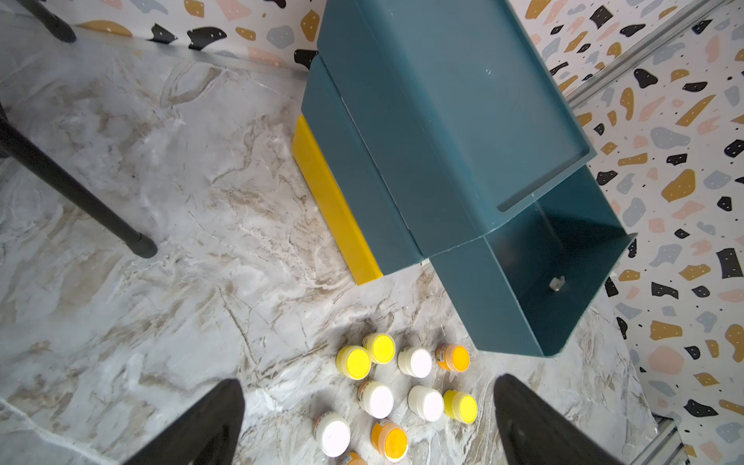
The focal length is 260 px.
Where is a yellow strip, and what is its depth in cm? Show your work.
Position in the image: (306, 150)
Edges: (295, 130), (370, 280)
Size in the image = √((370 − 295)² + (280 − 130)²) = 168 px
Real size ≈ 19.6 cm
Distance = focal length × real size / size in the image = 260 × 19.6 / 168 = 30.3 cm
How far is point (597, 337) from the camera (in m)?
0.540
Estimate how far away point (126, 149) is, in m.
0.291
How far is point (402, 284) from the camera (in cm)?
38.6
